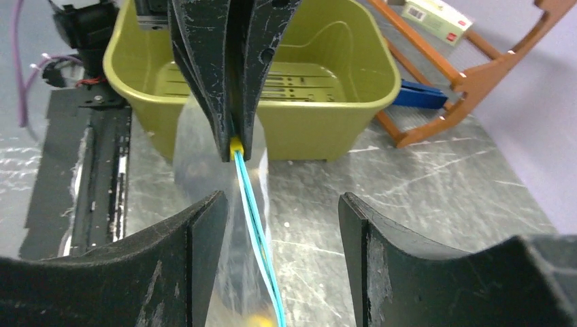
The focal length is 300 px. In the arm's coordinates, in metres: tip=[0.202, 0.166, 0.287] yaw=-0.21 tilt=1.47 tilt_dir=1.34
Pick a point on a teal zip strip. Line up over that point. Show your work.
Teal zip strip: pixel (243, 178)
Where the gripper would land: (251, 297)
Offset right in the picture ≈ -0.021 m
Offset up in the picture ≈ 0.026 m
Picture right, in the arm's axes = (cos(yaw), sin(yaw)) = (cos(-0.21), sin(-0.21)) = (0.978, -0.208)
Picture up, in the arm's axes = (-sin(yaw), cos(yaw)) = (0.208, 0.978)
Move = offset right × picture right + offset up × picture up = -0.021 × (0.978, -0.208) + 0.026 × (0.208, 0.978) = (-0.015, 0.030) m
Goal = tip + move = (0.202, 0.166) + (-0.015, 0.030) = (0.187, 0.196) m
Distance to move = √((-0.015)² + 0.030²) = 0.034 m
Lined up before moving (within 0.02 m)? 0.034 ≥ 0.02, so no
